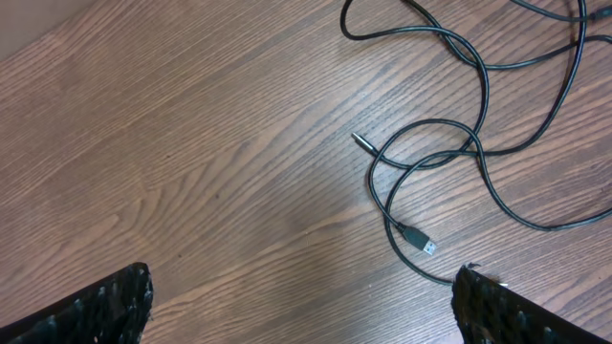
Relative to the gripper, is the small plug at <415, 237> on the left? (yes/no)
no
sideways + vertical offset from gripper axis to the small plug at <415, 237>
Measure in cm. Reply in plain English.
Aligning the claw with the small plug at <415, 237> in the tool frame takes 11.2 cm to the right and 12.9 cm down.
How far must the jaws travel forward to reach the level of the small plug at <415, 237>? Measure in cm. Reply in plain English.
Counting only the direction the gripper points, the small plug at <415, 237> is ahead of the jaw tips by 18.7 cm.
